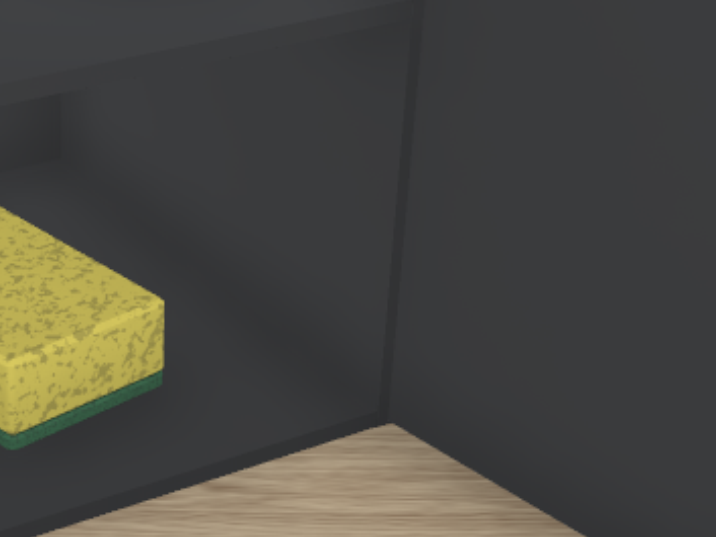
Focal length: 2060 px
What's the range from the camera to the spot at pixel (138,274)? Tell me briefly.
Roughly 85.6 centimetres.
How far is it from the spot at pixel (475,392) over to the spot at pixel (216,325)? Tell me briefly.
About 13.2 centimetres apart.
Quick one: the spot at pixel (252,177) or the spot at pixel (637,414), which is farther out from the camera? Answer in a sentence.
The spot at pixel (252,177) is farther.
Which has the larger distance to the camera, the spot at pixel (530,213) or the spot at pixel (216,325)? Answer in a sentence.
It would be the spot at pixel (216,325).
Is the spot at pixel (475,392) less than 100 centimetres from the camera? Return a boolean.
True
